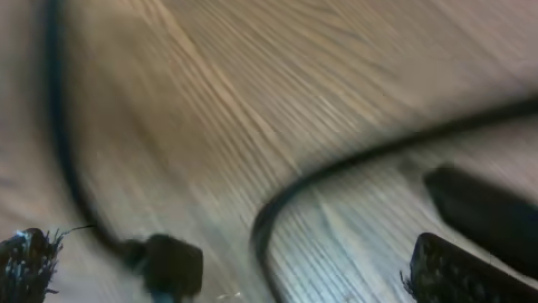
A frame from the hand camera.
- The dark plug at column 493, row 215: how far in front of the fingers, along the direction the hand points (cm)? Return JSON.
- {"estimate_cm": 13.3}
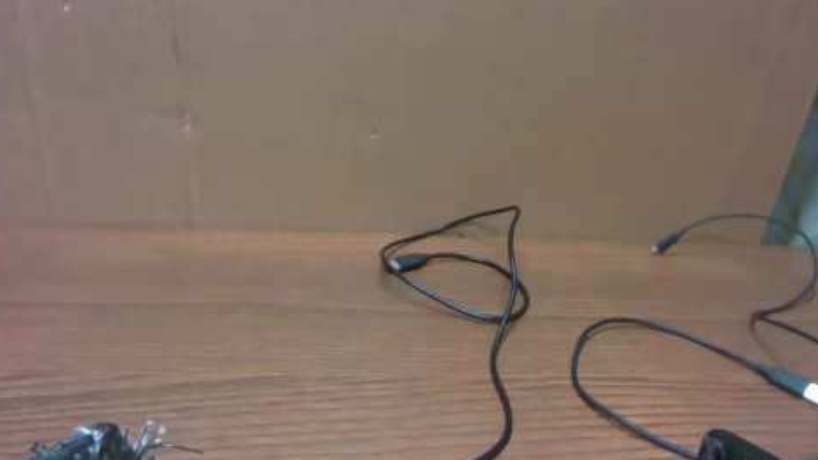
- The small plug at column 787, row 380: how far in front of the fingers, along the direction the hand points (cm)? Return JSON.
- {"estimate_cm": 27.3}
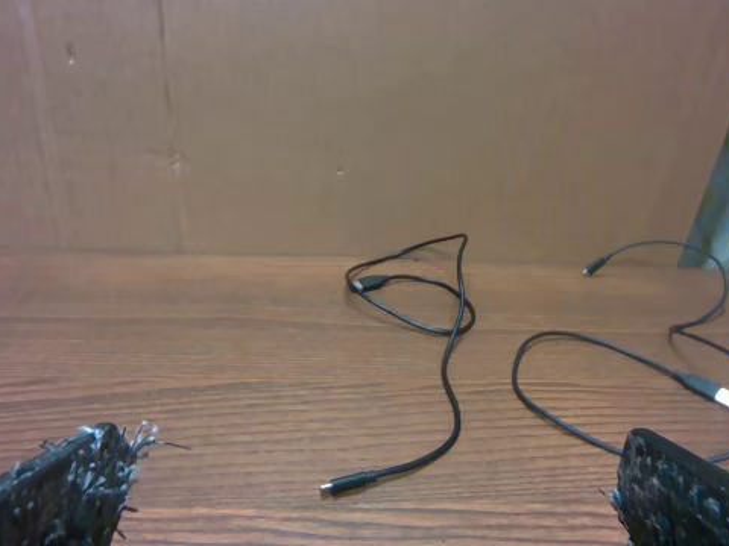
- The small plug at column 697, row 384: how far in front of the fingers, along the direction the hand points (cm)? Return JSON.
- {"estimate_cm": 27.5}
